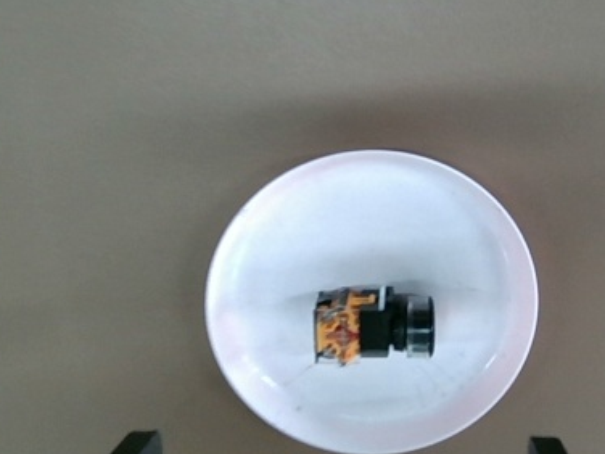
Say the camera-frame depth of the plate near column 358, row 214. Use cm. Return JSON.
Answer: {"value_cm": 34.6}
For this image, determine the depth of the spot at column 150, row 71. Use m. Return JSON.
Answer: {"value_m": 0.339}
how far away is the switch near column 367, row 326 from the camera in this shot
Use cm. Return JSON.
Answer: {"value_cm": 33.6}
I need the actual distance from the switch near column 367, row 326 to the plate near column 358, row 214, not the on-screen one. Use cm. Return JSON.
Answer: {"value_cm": 6.1}
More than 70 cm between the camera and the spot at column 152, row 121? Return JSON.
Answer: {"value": false}
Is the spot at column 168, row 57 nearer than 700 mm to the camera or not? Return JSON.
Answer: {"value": true}
